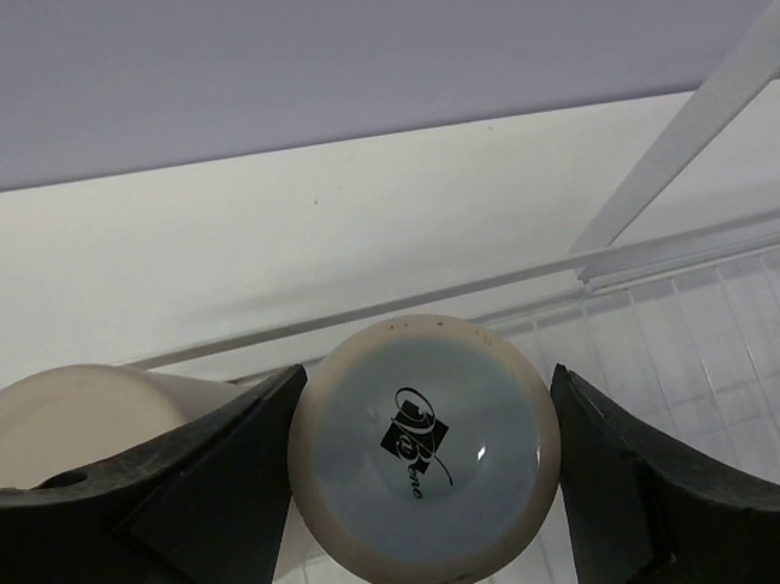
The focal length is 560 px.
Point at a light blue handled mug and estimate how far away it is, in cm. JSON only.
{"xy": [425, 451], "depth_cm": 14.1}
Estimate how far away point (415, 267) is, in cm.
32.4
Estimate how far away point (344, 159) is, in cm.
33.8
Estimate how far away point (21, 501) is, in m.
0.06
